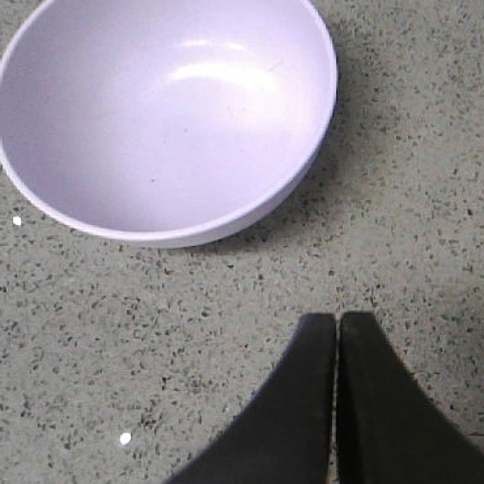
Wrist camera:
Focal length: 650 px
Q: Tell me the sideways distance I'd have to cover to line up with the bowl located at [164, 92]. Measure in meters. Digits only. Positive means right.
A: -0.080
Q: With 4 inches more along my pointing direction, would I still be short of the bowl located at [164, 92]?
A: yes
